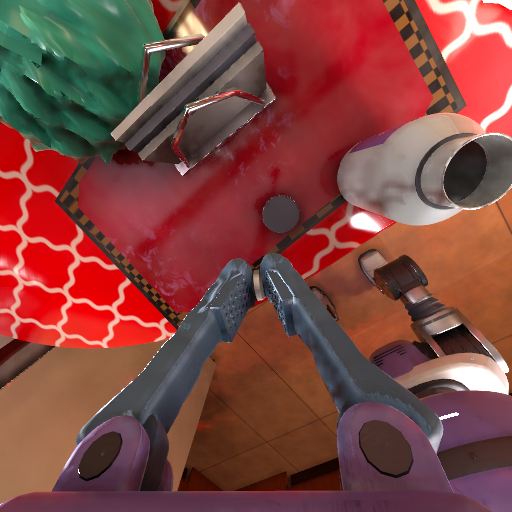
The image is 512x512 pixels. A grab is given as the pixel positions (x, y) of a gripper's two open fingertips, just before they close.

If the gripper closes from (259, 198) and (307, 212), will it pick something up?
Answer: Yes

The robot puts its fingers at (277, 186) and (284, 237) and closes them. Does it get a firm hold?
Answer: Yes

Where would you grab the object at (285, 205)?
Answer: [[254, 216], [305, 210]]

